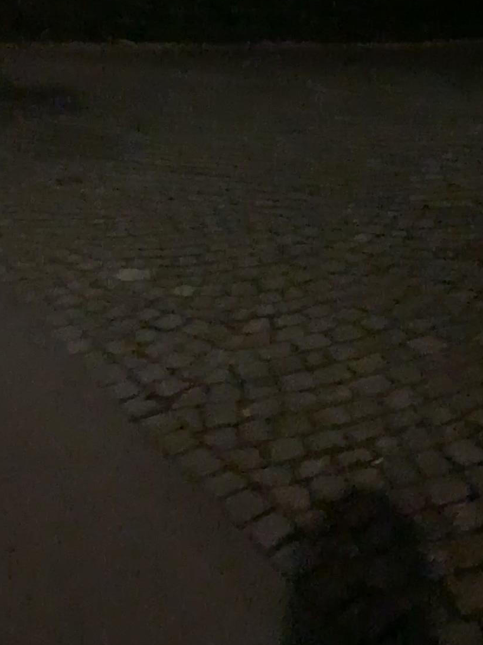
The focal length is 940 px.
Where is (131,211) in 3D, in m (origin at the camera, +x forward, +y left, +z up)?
(4.10, 0.48, 0.49)

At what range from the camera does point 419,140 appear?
4.81 m

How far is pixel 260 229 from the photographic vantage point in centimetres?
378

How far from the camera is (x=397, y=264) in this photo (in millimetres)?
3336

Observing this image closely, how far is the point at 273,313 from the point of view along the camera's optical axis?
3.06 meters

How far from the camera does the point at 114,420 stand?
2556 millimetres

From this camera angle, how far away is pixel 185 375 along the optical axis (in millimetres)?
2746

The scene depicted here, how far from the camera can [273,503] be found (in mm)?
2184

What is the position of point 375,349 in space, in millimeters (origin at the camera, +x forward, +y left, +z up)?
(2781, -390, -75)

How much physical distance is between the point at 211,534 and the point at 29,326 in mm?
1263

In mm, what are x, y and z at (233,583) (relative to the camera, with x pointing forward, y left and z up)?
(1965, 17, -524)

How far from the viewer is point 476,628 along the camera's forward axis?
5.88 feet

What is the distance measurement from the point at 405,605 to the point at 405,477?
1.32 ft

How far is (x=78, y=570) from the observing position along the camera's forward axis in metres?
2.03
